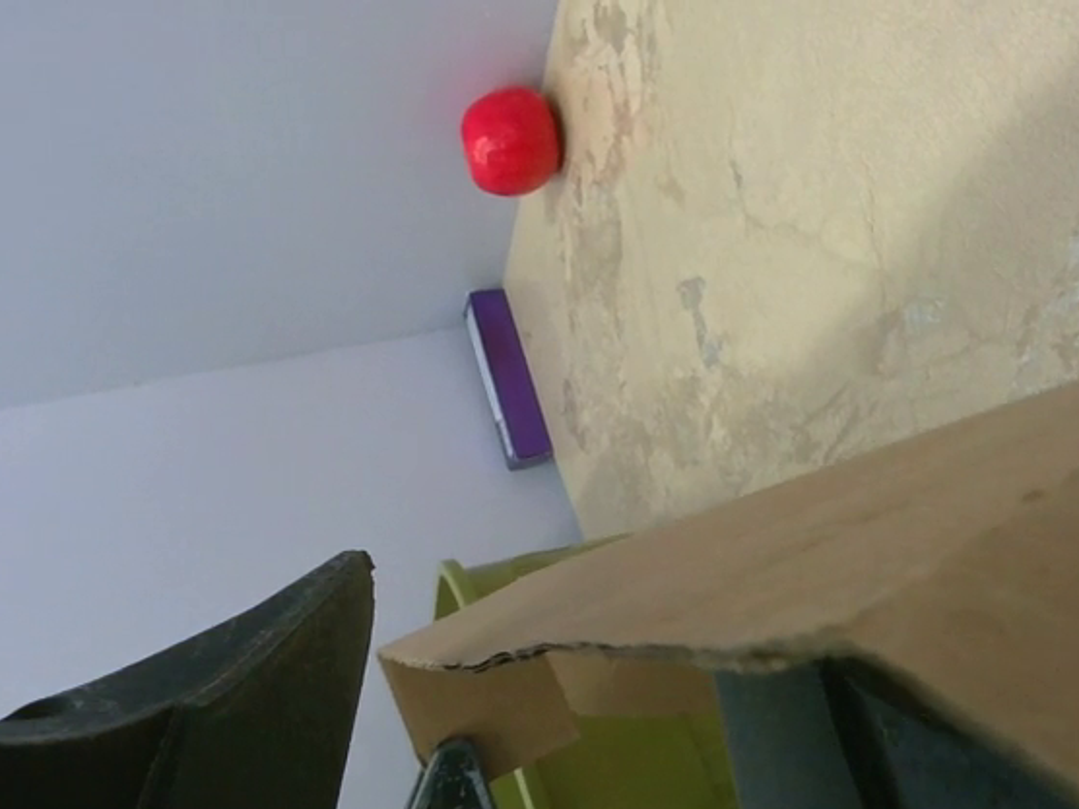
[INFO] lens-to-red ball @ (x=511, y=136) distance: 55 cm
[INFO] object width the red ball @ (x=511, y=136): 7 cm
